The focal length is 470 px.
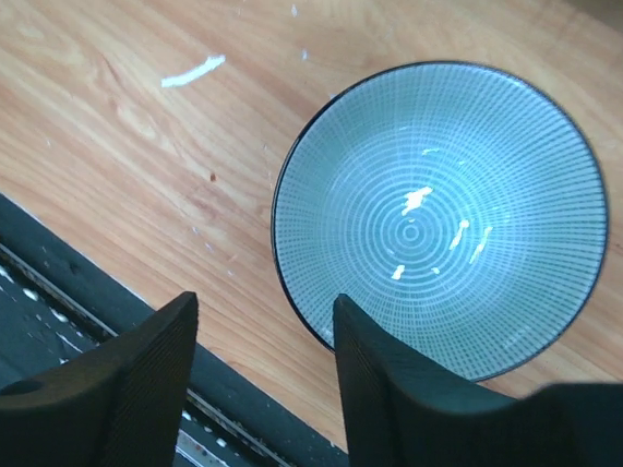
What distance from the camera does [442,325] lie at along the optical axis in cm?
17.9

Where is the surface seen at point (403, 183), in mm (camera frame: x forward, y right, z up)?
(185, 35, 19)

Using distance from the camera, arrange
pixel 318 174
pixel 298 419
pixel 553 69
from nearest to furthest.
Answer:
pixel 318 174, pixel 553 69, pixel 298 419

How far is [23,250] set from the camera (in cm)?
24.4

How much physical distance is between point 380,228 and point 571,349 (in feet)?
0.361

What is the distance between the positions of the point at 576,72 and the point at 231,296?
187 millimetres

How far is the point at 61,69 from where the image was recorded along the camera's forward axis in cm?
23.4

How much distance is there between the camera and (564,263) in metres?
0.166

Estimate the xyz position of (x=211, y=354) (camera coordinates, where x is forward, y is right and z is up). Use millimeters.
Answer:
(236, -52, -62)

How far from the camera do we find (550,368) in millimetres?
219

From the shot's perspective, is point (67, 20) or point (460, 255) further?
point (67, 20)

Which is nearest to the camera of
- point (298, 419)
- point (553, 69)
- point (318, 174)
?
point (318, 174)

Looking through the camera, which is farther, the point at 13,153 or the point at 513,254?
the point at 13,153

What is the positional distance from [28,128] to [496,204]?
0.752 ft

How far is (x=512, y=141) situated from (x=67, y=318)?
22.7 centimetres

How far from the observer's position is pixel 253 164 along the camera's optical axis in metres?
0.227

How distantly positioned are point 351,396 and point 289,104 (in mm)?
157

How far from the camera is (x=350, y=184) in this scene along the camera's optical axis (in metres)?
0.180

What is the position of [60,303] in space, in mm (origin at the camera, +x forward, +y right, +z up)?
(243, -135, -38)

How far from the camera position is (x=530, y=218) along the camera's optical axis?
17.3 cm

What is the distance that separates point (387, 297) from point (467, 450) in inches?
5.45

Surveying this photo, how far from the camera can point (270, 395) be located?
232 millimetres
